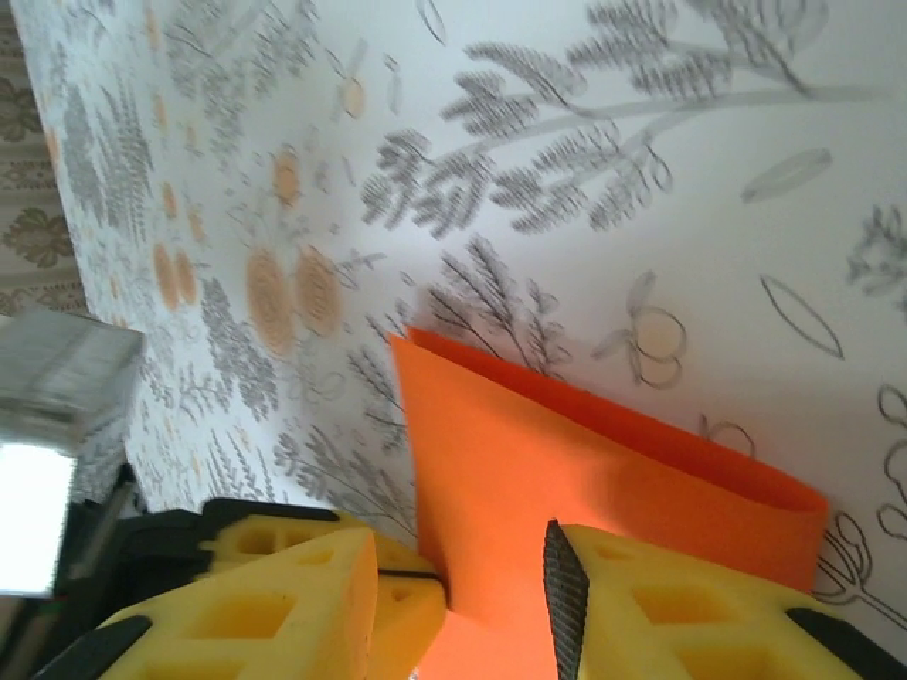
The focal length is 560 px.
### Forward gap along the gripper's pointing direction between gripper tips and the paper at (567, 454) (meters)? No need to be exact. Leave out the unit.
0.02

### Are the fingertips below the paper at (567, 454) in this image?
yes

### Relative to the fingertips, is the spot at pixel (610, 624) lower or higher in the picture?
lower

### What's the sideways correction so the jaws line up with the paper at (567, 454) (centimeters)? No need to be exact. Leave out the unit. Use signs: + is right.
2

